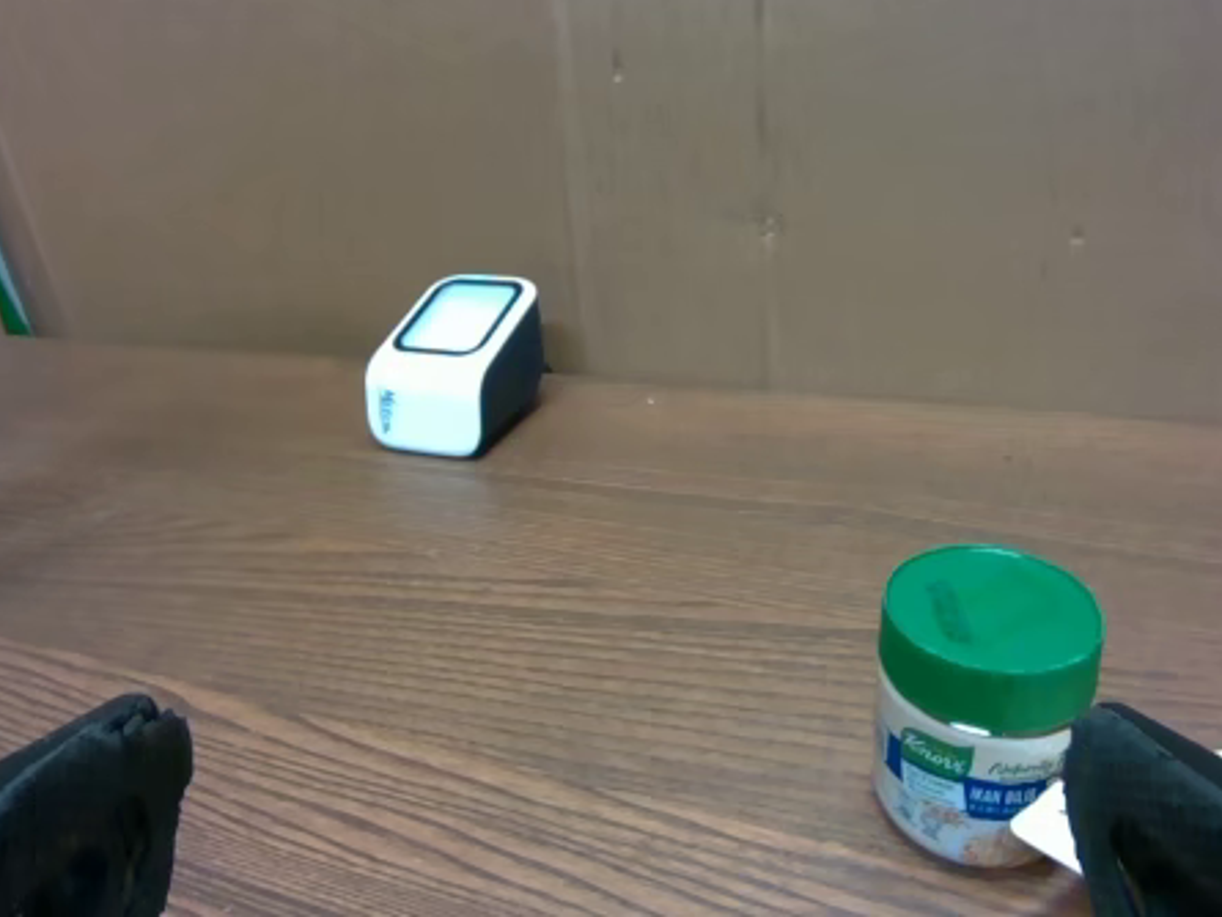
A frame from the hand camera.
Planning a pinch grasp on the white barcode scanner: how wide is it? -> Approx. 11.9 cm.
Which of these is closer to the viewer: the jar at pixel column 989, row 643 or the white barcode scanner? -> The jar.
